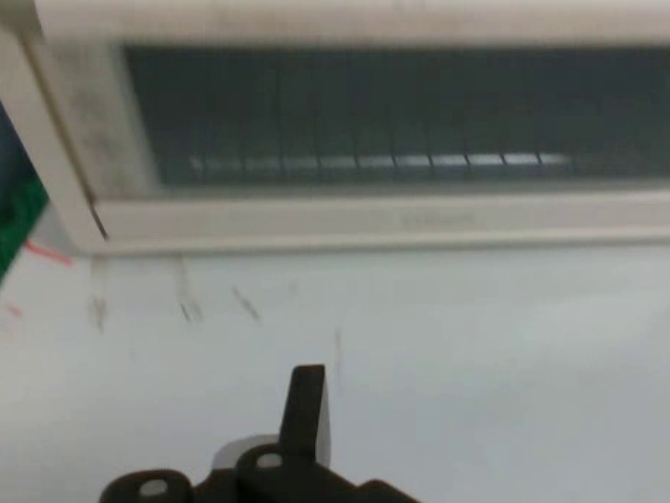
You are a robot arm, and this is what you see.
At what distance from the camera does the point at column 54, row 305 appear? 57.6 cm
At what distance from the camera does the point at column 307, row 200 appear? 54.3 cm
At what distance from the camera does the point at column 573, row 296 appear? 58.9 cm
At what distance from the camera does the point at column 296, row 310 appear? 57.9 cm
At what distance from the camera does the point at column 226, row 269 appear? 59.0 cm
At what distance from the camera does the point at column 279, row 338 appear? 57.0 cm
